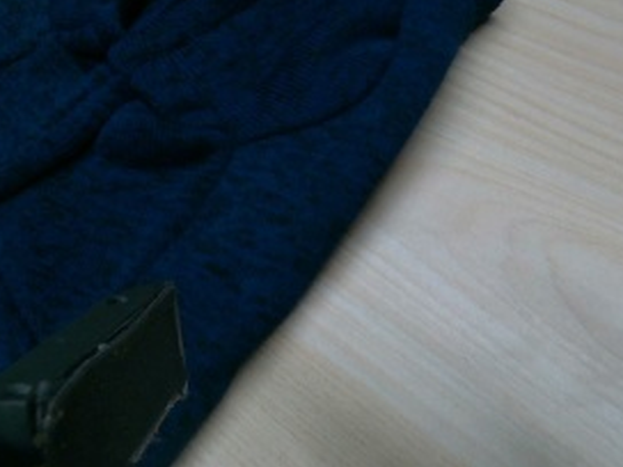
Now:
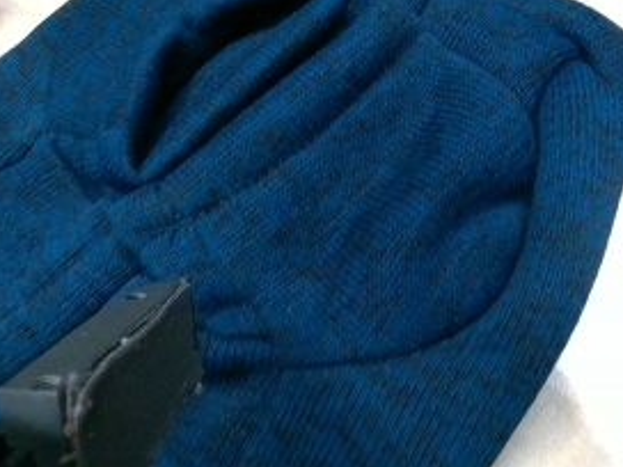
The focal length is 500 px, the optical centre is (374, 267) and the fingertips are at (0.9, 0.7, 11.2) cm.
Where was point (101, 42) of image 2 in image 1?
out of view
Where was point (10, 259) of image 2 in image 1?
[27, 114]
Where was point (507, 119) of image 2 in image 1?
out of view
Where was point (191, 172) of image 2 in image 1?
[166, 21]
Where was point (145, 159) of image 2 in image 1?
[132, 22]
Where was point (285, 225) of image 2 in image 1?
[233, 58]
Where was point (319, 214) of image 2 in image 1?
[257, 53]
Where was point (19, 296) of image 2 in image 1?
[38, 128]
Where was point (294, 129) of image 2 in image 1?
out of view
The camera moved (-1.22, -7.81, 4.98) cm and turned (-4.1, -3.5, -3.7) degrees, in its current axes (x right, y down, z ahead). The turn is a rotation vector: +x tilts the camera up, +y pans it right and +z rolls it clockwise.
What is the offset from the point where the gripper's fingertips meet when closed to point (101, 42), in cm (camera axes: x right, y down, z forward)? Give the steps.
Same point in image 1: out of view, so can't triangulate
Estimated depth ≈ 15.2 cm
Right of the camera = (x - centre x) * depth / focal length = (101 - 374) * 15.2 / 500 = -8.3 cm
Down from the camera = (y - centre y) * depth / focal length = (42 - 267) * 15.2 / 500 = -6.8 cm
From the fingertips = (right, down, depth) - fingertips = (-8.3, -6.8, 15.2) - (0.9, 0.7, 11.2) = (-9.2, -7.5, 4.0) cm
Between the fingers? no
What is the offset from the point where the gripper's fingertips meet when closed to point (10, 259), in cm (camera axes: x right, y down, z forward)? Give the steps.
Same point in image 1: (27, 114)
Lens distortion: small
Corrected for the turn = (27, 114) rotated by (4.1, 3.5, 3.7) degrees = (74, 60)
Shift in y = 60 - 259 = -199 px
Pixels from centre = 60 - 267 = -207 px
Depth = (focal length * move down - pixels from centre * move ahead) / shift = (500 * (-7.81) - (-207) * 4.98) / (-199) = (-3905 - (-1030.86)) / (-199) = -2874.14 / (-199) = 14.4 cm
Right of the camera = (x - centre x) * depth / focal length = (10 - 374) * 14.4 / 500 = -10.5 cm
Down from the camera = (y - centre y) * depth / focal length = (259 - 267) * 14.4 / 500 = -0.2 cm
From the fingertips = (right, down, depth) - fingertips = (-10.5, -0.2, 14.4) - (0.9, 0.7, 11.2) = (-11.4, -0.9, 3.2) cm
Between the fingers? no
